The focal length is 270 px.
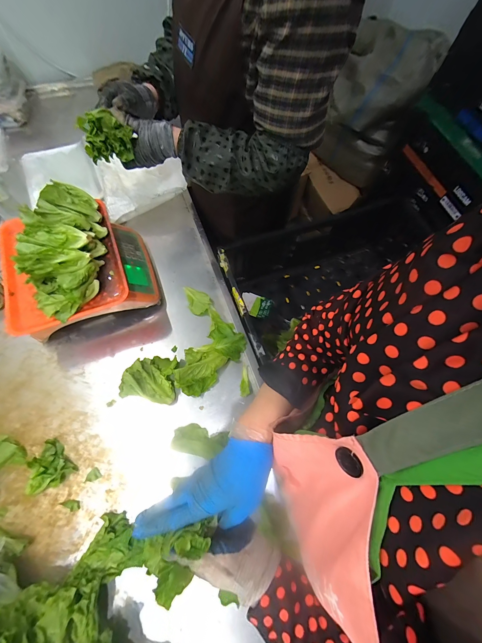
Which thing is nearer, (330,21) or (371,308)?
(371,308)

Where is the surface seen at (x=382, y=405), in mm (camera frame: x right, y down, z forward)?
(97, 57, 180)

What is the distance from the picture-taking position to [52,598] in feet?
1.29

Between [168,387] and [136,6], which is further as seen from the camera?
[136,6]

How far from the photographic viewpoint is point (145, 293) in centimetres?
61.8

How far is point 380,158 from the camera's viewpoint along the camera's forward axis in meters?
1.10

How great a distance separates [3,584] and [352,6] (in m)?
0.99

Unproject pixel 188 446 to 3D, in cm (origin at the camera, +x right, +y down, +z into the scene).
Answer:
(-10.5, 24.9, 53.0)

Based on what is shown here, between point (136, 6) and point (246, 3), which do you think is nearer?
point (246, 3)

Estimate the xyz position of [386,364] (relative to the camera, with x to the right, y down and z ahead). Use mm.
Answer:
(109, 32, 199)

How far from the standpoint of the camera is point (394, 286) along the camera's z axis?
0.22 meters

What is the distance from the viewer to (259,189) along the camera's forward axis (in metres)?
0.53

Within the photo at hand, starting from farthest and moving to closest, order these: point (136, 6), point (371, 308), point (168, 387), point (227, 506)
1. point (136, 6)
2. point (168, 387)
3. point (227, 506)
4. point (371, 308)

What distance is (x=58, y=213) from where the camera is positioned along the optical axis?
531mm

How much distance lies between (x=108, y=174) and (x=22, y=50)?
594mm

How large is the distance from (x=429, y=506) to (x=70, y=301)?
1.906 feet

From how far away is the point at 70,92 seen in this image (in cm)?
97.3

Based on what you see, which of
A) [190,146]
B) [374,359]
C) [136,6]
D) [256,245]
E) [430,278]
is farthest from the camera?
[136,6]

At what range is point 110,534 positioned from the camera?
1.545 ft

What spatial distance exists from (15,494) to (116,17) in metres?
1.51

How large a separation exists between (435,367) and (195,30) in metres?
0.61

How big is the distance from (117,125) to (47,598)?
2.510 feet

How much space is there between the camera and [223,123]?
526mm
